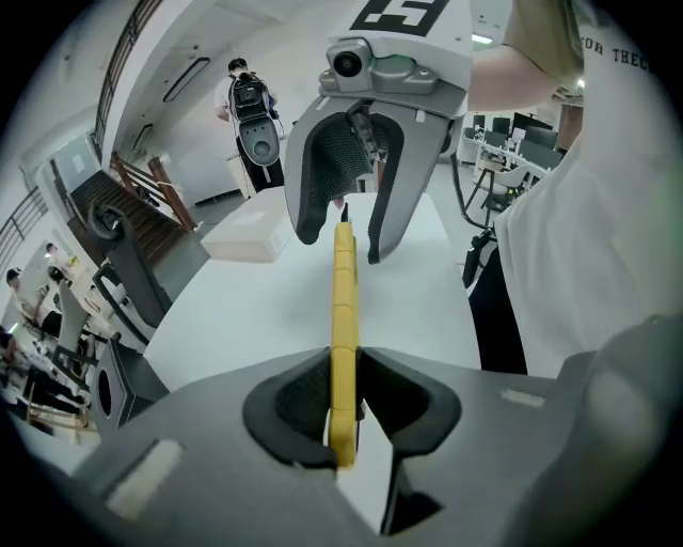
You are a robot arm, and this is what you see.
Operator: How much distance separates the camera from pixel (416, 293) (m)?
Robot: 0.223 metres
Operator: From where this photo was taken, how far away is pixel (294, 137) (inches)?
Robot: 3.6 inches
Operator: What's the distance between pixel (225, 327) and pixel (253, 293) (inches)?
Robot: 3.0 inches
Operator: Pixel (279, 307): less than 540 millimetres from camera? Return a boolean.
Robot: True
